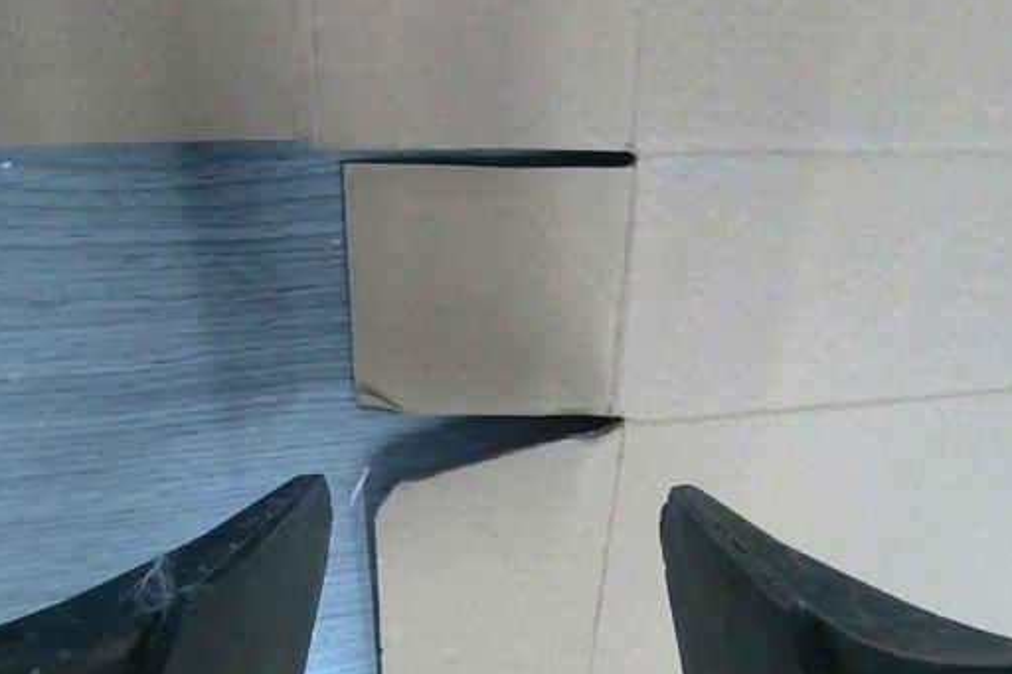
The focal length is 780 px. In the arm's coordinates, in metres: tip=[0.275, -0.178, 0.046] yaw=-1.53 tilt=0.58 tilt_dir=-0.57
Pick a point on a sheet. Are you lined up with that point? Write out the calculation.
Sheet: pixel (815, 277)
Where the gripper would land: (434, 414)
Error right in the picture: about 0.098 m
Error up in the picture: about 0.026 m
Picture right, in the arm's axes = (cos(yaw), sin(yaw)) = (cos(-1.53), sin(-1.53)) = (0.041, -0.999)
Picture up, in the arm's axes = (-sin(yaw), cos(yaw)) = (0.999, 0.041)
Move = error right * picture right + error up * picture up = 0.098 * (0.041, -0.999) + 0.026 * (0.999, 0.041) = (0.030, -0.097) m
Goal = tip + move = (0.275, -0.178) + (0.030, -0.097) = (0.305, -0.275) m
Distance to move = sqrt(0.030^2 + (-0.097)^2) = 0.102 m
Lined up (within 0.02 m)? 0.102 >= 0.02, so no
